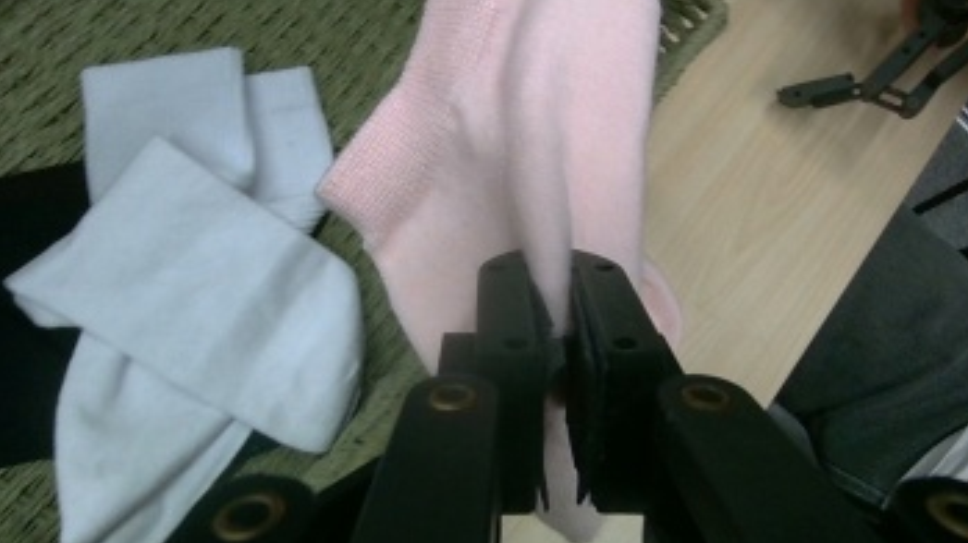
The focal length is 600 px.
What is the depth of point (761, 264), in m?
0.352
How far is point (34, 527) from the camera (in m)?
0.252
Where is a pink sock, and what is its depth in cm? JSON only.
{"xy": [489, 164], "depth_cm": 13.0}
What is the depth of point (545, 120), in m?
0.116
